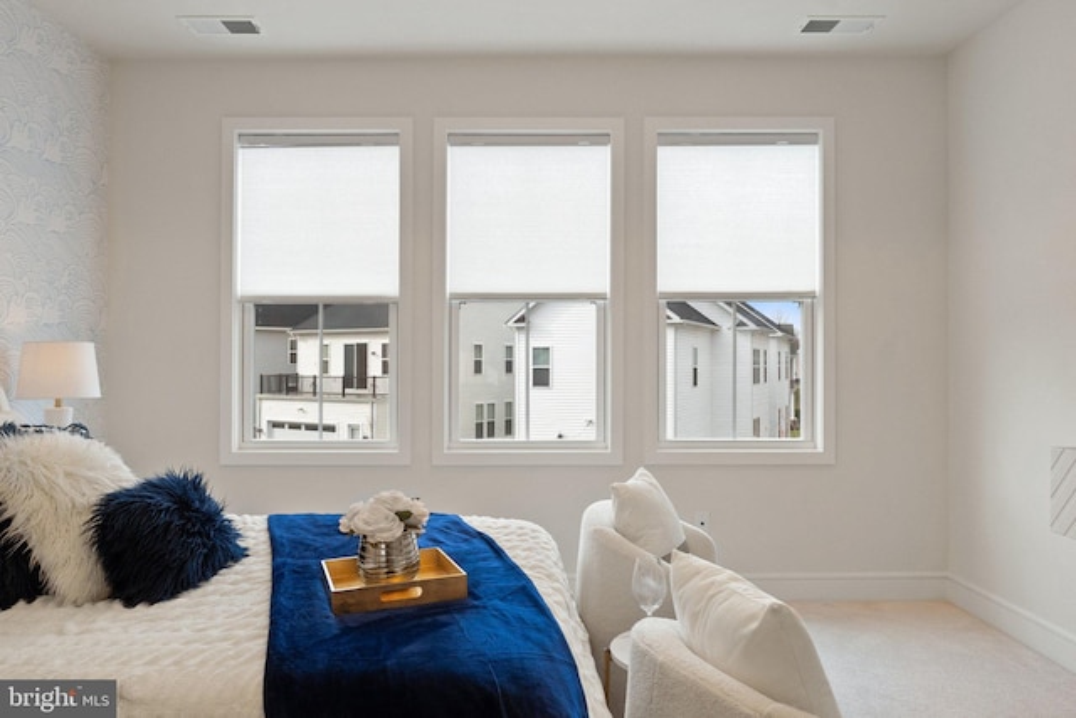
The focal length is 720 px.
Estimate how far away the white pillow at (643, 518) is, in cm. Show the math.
Endpoints: (617, 482), (661, 558)
Physical size ≈ 33.5 cm
Size in the image = √((661 - 617)² + (558 - 482)²) = 88 px
Depth = focal length × physical size / size in the image = 720 × 33.5 / 88 = 274.1 cm
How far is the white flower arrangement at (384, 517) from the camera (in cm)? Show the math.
Endpoints: (340, 530), (425, 505)
Physical size ≈ 24.8 cm
Size in the image = √((425 - 340)² + (530 - 505)²) = 89 px
Depth = focal length × physical size / size in the image = 720 × 24.8 / 89 = 200.6 cm
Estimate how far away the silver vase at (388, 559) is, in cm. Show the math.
Endpoints: (357, 555), (419, 555)
Physical size ≈ 17.0 cm
Size in the image = 419 - 357 = 62 px
Depth = focal length × physical size / size in the image = 720 × 17.0 / 62 = 197.4 cm
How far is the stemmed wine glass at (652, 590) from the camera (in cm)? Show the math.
Endpoints: (649, 556), (649, 616)
Physical size ≈ 17.6 cm
Size in the image = 616 - 556 = 60 px
Depth = focal length × physical size / size in the image = 720 × 17.6 / 60 = 211.2 cm
